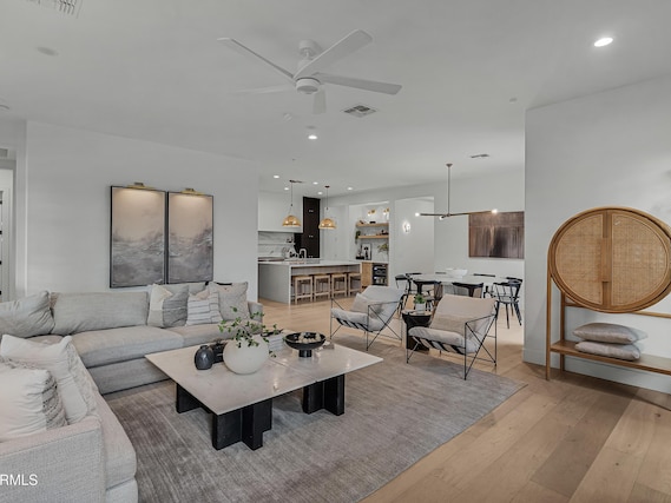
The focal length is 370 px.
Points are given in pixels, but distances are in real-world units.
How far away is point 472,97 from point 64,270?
5.40 metres

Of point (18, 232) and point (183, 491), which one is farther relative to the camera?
point (18, 232)

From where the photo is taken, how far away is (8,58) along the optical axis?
10.1ft

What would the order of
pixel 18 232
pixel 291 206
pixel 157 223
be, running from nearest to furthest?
pixel 18 232
pixel 157 223
pixel 291 206

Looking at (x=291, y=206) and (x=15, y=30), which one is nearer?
(x=15, y=30)

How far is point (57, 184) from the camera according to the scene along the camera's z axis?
15.7ft

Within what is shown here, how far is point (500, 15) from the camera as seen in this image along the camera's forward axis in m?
2.50

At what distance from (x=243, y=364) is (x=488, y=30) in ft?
9.75

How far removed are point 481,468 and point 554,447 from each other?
0.63 m

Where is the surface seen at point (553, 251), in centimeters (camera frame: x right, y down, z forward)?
(217, 0, 376)

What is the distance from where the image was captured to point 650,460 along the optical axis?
242 centimetres

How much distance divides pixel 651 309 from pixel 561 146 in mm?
1827

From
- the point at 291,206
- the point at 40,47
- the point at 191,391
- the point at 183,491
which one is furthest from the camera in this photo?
the point at 291,206

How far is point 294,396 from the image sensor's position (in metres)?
3.29

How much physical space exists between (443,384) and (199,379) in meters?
2.26

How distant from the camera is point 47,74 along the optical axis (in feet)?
11.1

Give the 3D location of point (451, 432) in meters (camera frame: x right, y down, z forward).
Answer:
(0.83, 1.31, 2.72)

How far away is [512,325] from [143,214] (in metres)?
6.06

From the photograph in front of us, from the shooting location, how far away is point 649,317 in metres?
3.60

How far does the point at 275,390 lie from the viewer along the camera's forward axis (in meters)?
2.50

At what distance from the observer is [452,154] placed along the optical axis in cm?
632

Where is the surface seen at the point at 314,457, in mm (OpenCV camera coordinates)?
(-135, 1305, 2363)

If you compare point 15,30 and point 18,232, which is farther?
point 18,232
